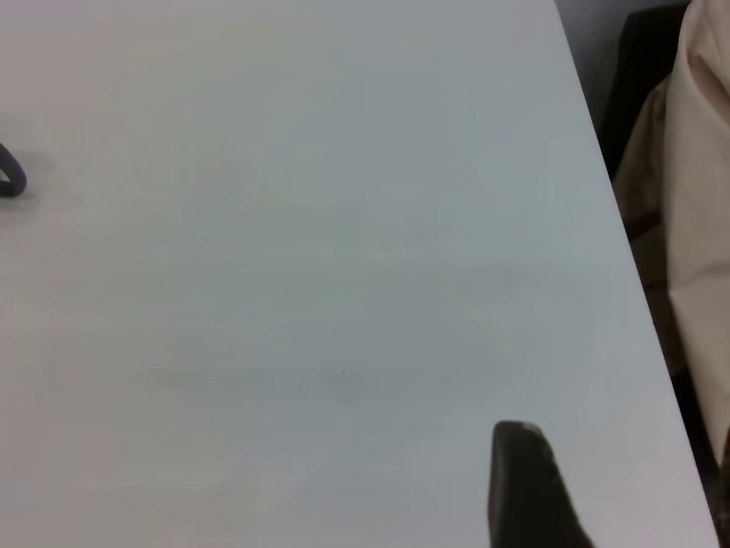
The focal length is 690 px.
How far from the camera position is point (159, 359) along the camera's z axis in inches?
19.75

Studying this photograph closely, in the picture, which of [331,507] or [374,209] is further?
[374,209]

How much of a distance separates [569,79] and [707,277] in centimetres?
22.6

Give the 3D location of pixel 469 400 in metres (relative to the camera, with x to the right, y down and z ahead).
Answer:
(0.079, 0.086, 0.496)

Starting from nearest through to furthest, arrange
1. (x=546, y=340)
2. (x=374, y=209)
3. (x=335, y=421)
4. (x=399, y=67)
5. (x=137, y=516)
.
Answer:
1. (x=137, y=516)
2. (x=335, y=421)
3. (x=546, y=340)
4. (x=374, y=209)
5. (x=399, y=67)

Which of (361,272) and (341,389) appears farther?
(361,272)

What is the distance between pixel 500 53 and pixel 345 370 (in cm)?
37.6

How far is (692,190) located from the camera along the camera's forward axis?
629 mm

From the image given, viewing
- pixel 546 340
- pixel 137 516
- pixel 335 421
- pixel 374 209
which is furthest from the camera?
pixel 374 209

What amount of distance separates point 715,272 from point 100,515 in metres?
0.527

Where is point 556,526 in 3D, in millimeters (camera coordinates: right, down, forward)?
(25, 31, 89)

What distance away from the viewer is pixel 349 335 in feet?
1.702

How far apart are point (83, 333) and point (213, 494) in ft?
0.513

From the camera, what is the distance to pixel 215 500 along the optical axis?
45.2cm

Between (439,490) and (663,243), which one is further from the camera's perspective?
(663,243)

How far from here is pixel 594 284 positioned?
552mm

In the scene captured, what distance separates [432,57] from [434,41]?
0.076ft

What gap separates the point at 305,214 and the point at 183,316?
0.132m

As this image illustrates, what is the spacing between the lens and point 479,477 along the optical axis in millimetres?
467

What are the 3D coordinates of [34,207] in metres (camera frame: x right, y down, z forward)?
(-0.262, -0.059, 0.566)

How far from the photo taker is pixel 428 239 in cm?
56.9

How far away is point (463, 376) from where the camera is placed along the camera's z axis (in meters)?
0.506

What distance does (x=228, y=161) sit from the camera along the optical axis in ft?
1.972
